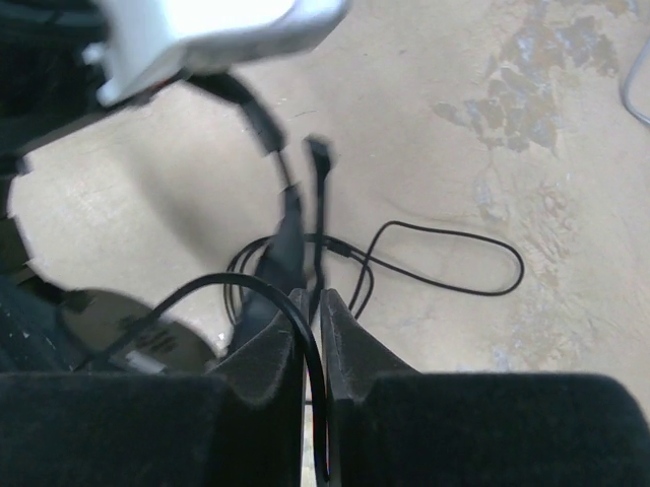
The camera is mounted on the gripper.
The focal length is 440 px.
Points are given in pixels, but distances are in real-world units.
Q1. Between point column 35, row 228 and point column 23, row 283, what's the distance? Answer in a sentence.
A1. It comes to 176 millimetres.

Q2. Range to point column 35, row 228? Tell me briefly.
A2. Depth: 361 millimetres.

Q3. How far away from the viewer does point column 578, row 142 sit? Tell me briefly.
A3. Approximately 399 millimetres.

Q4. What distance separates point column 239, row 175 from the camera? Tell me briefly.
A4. Depth: 373 millimetres.

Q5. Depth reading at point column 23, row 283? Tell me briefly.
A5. 215 millimetres.

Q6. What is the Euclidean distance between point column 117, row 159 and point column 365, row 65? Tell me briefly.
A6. Straight line: 221 millimetres.

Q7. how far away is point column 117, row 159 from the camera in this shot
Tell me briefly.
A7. 362 millimetres from the camera.

